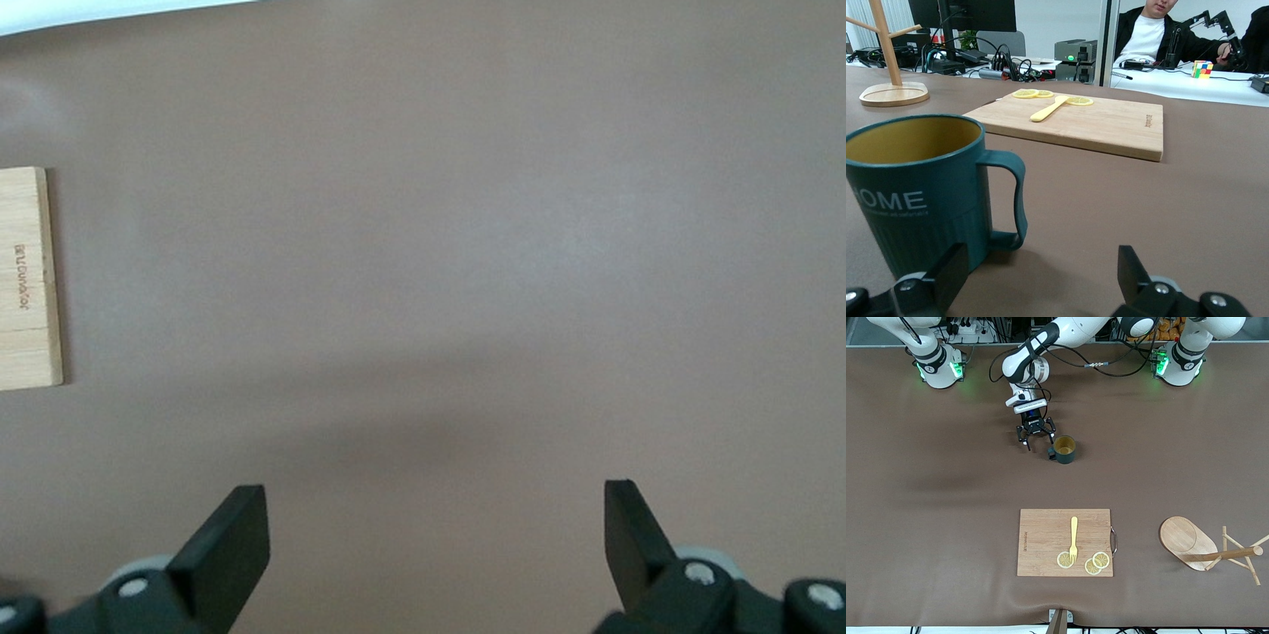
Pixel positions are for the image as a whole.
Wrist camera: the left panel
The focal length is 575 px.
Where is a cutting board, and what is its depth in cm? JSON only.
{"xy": [31, 279], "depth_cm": 61.5}
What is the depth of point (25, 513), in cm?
62.3
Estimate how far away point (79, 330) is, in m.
0.63
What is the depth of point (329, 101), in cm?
62.6
